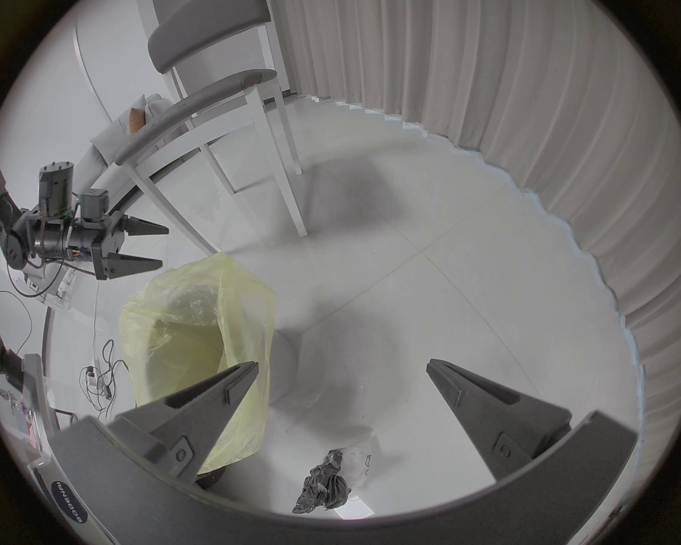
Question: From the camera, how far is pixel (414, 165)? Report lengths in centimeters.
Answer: 68.3

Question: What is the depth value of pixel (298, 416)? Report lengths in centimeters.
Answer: 33.9

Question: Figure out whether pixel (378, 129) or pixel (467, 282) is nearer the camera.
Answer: pixel (467, 282)

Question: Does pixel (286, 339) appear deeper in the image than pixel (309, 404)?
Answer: yep

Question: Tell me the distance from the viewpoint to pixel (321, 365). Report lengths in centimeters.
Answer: 38.7

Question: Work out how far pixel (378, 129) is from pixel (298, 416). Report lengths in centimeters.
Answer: 132.0

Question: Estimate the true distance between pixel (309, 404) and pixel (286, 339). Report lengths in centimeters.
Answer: 15.9

